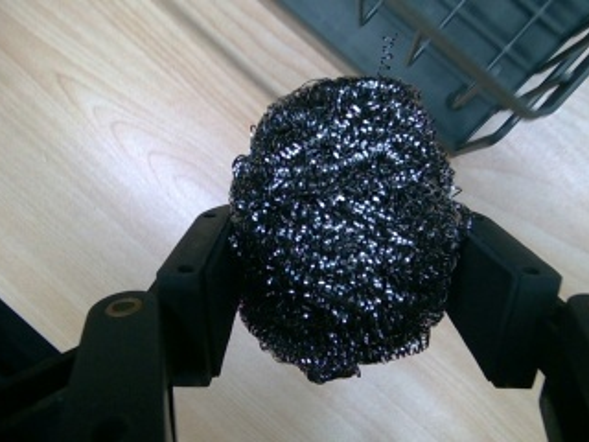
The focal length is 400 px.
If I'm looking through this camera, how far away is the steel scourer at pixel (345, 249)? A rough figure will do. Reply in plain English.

Around 7 centimetres.

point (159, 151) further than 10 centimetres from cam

yes

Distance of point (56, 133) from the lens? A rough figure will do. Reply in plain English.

Somewhere near 25 centimetres.

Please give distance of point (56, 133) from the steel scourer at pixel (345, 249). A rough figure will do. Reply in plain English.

~25 centimetres

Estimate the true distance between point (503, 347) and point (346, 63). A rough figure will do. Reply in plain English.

Estimated: 18 centimetres.

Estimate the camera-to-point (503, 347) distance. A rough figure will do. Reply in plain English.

Depth: 7 centimetres.

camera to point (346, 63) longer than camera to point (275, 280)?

yes

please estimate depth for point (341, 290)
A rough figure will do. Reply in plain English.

7 centimetres.

